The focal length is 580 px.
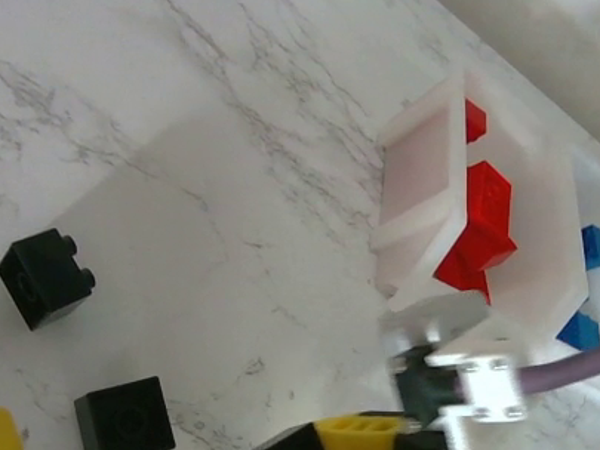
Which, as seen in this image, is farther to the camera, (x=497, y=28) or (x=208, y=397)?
(x=497, y=28)

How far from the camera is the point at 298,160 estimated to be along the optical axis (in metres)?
0.384

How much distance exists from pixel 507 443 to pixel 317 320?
0.166 metres

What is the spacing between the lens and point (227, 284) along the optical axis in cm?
31.5

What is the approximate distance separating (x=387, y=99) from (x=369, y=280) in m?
0.166

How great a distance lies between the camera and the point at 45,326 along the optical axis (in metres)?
0.251

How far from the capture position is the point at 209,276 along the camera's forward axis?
0.310m

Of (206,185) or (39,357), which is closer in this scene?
(39,357)

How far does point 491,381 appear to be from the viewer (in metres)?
0.167

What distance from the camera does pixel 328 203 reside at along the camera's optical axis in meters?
0.385

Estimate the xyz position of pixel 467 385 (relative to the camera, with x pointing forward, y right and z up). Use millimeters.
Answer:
(171, 50, -48)

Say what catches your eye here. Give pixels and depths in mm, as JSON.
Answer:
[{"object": "table", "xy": [234, 264], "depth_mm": 323}]

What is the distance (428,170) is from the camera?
1.223 ft

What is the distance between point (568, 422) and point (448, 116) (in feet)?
0.886

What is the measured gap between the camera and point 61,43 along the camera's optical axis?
312 millimetres

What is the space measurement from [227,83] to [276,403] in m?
0.200

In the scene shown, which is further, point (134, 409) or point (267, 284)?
point (267, 284)

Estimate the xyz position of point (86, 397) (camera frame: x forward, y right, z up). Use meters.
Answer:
(0.227, -0.085, -0.069)
